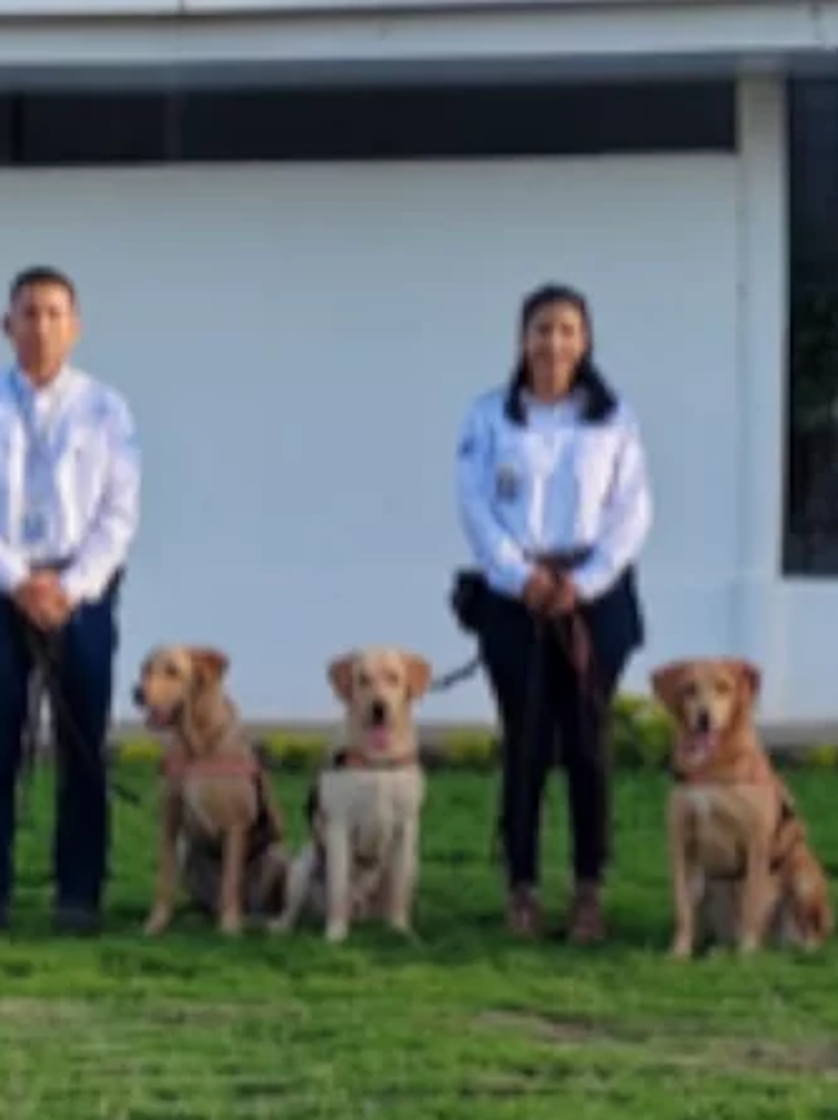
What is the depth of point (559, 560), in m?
7.473
